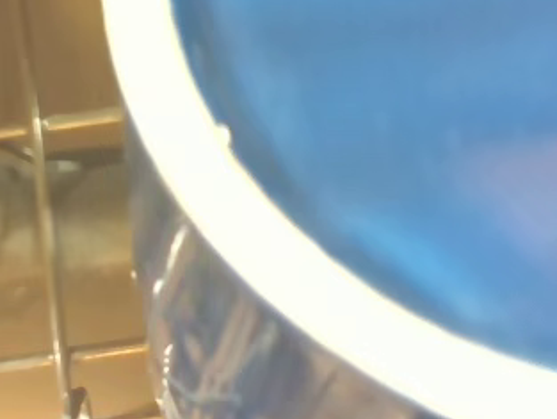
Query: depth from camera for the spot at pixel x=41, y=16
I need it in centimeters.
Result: Around 27 centimeters.
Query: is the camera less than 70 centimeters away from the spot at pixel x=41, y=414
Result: Yep.
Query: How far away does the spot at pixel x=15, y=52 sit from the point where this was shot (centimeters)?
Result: Around 27 centimeters.
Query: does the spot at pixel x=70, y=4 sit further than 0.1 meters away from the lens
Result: Yep.
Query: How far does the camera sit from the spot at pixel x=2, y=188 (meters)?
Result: Around 0.27 meters.
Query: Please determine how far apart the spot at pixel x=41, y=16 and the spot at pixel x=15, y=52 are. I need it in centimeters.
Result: Around 1 centimeter.
